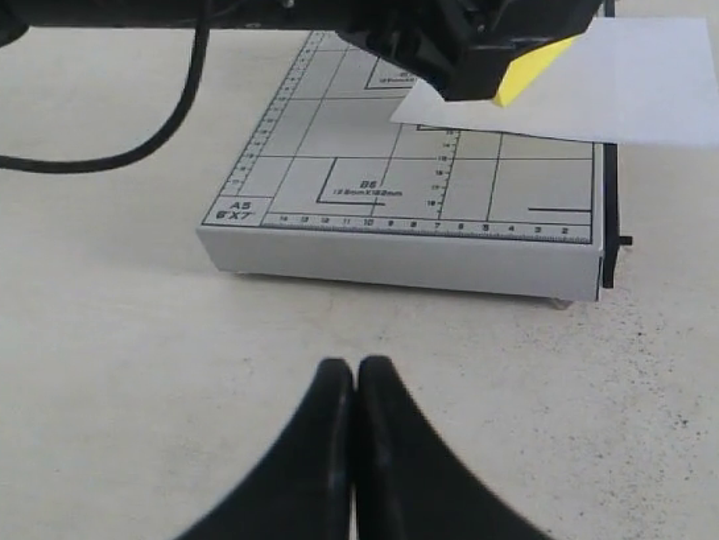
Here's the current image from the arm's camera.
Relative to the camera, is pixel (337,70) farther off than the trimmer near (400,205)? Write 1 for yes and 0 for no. 1
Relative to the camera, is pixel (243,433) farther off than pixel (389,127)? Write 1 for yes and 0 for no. 0
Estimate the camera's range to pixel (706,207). About 29.4 cm
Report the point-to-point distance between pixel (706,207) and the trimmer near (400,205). About 13.8 cm
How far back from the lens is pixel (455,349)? About 27.3 cm
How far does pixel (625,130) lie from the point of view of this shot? About 28.6 cm
